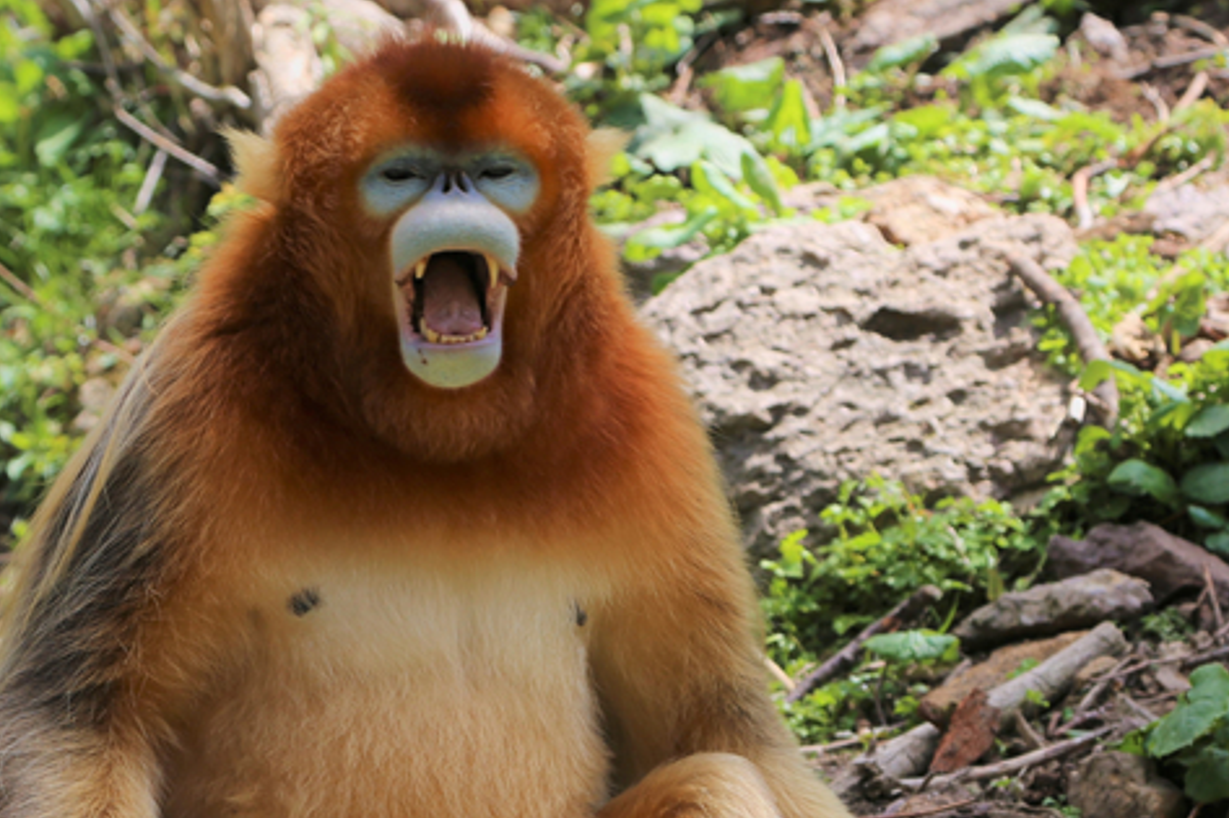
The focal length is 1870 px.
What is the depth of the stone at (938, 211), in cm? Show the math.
Endpoints: (861, 195), (999, 215)
Real size ≈ 39.2 cm
Size in pixels = √((999 - 861)² + (215 - 195)²) = 139 px
Depth = focal length · real size / size in pixels = 1870 · 39.2 / 139 = 527.4 cm
